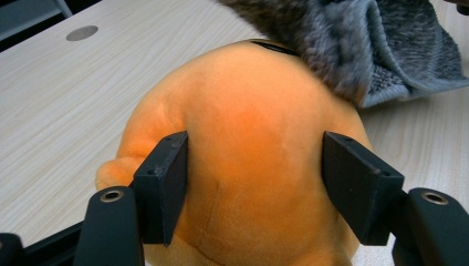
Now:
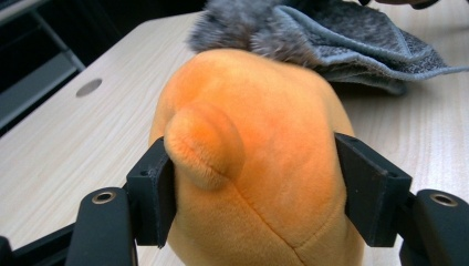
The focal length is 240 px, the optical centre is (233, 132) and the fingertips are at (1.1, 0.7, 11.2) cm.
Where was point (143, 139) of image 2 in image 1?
[139, 99]
